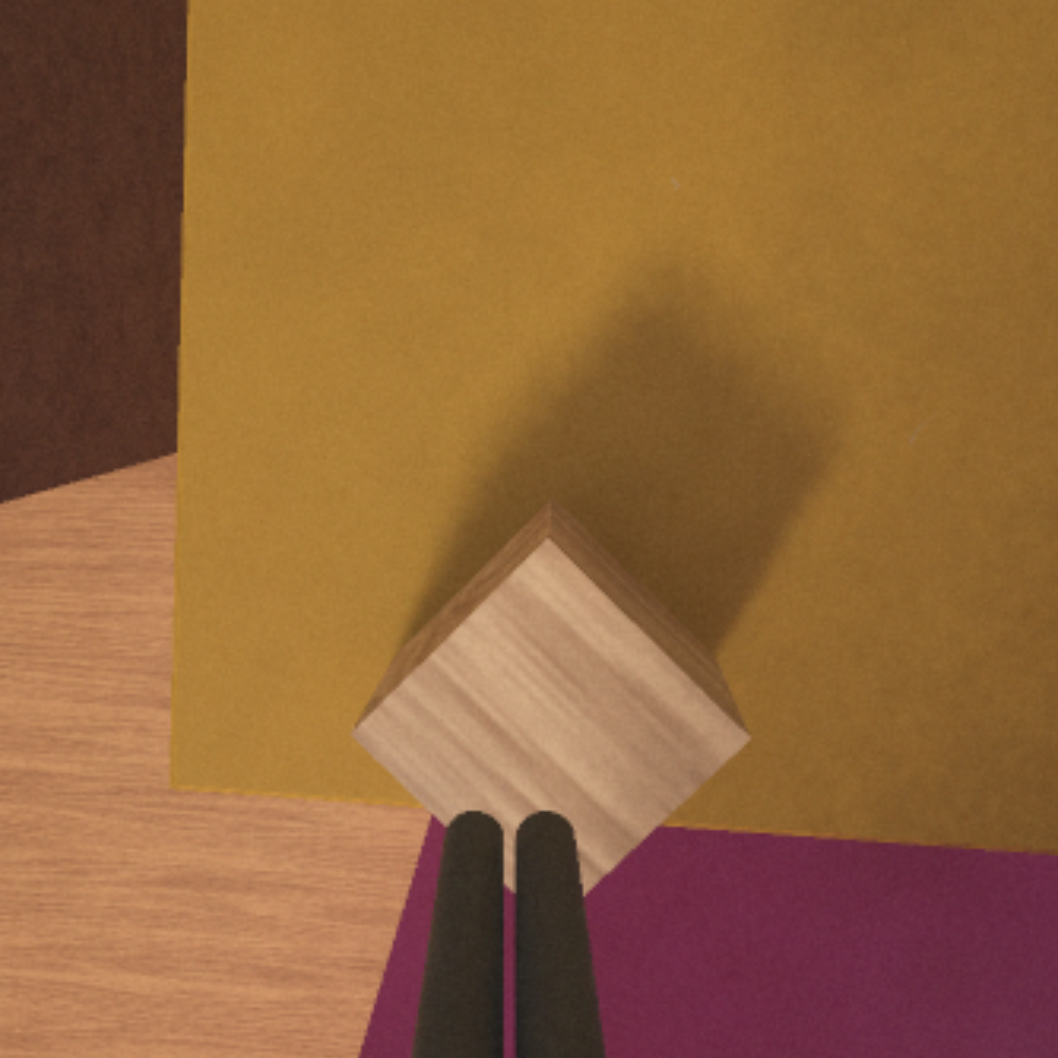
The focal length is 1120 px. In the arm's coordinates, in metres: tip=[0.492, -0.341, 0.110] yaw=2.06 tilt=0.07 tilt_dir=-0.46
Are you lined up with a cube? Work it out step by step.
Cube: at (555, 701)
Where the gripper would land: (536, 679)
Error right in the picture ≈ 0.003 m
Error up in the picture ≈ -0.004 m
Picture right, in the arm's axes = (cos(yaw), sin(yaw)) = (cos(2.06), sin(2.06)) = (-0.470, 0.883)
Picture up, in the arm's axes = (-sin(yaw), cos(yaw)) = (-0.883, -0.470)
Move = error right · picture right + error up · picture up = 0.003 · (-0.470, 0.883) + (-0.004) · (-0.883, -0.470) = (0.002, 0.005) m
New position = tip + move = (0.492, -0.341) + (0.002, 0.005) = (0.494, -0.336) m
Length of the move = √(0.002² + 0.005²) = 0.005 m
Lined up (within 0.02 m)? 0.005 < 0.02, so yes
